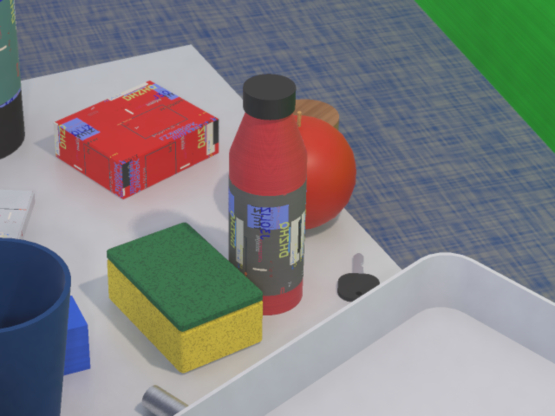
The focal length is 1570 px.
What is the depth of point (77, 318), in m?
0.889
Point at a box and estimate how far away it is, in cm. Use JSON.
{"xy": [136, 139], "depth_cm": 105.7}
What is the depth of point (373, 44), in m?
1.242
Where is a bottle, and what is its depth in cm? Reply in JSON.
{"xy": [269, 193], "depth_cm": 89.8}
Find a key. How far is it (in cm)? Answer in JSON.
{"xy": [355, 281], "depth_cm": 97.3}
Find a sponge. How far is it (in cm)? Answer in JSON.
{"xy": [185, 296], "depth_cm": 90.0}
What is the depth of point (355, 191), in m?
1.067
